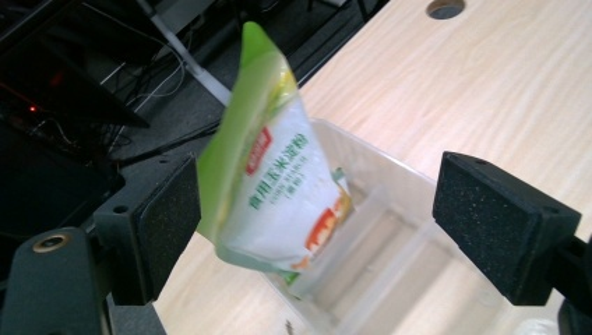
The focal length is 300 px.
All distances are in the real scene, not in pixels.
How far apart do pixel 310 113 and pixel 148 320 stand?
41.57 inches

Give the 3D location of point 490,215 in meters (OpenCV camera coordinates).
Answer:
(0.051, 0.013, 0.079)

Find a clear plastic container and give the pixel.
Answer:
(390, 168)

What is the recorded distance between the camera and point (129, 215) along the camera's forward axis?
0.215 feet

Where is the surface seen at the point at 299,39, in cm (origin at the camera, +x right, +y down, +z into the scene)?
(1.6, -59.1, 139.6)

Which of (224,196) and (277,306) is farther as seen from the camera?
(277,306)

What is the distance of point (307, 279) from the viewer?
0.917ft

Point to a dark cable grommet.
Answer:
(446, 6)

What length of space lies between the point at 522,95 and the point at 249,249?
32.4 cm

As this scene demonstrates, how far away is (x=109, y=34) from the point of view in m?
1.517

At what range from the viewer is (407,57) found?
0.396 meters

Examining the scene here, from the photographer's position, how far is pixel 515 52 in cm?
34.8

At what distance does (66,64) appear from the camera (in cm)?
103.2

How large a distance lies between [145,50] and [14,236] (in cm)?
109.5

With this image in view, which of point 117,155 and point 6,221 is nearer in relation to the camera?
point 6,221

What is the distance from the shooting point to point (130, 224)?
0.217 feet

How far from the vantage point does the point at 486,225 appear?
8.1 centimetres

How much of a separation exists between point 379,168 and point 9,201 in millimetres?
1371

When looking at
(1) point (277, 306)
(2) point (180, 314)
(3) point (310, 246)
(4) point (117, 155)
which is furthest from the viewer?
(4) point (117, 155)
